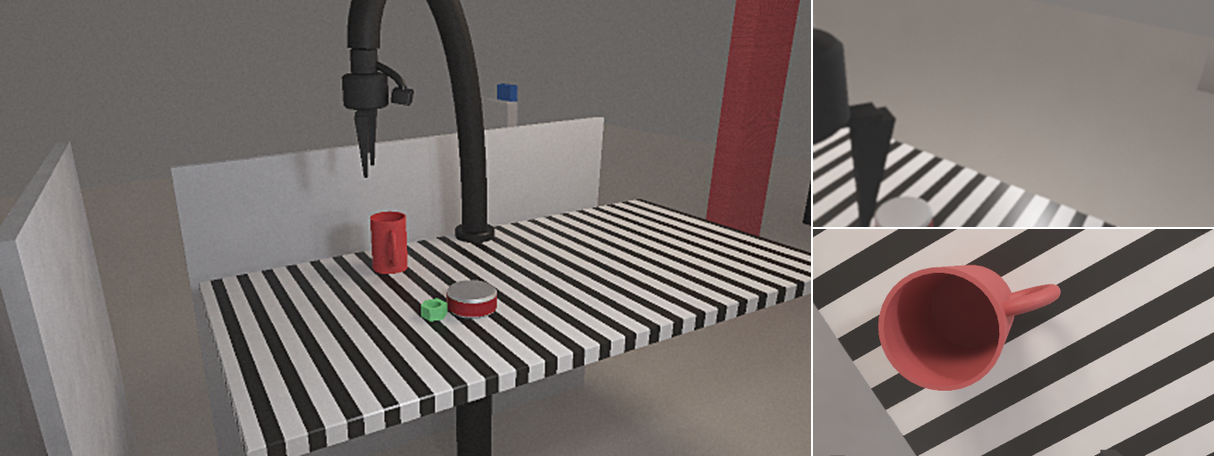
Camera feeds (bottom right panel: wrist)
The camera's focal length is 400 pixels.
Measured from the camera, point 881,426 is 67cm away.
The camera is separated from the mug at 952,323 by 33cm.
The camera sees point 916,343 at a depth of 28cm.
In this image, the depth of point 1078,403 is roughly 35cm.
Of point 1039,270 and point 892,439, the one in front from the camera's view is point 1039,270.
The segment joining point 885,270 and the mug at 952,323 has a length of 7cm.
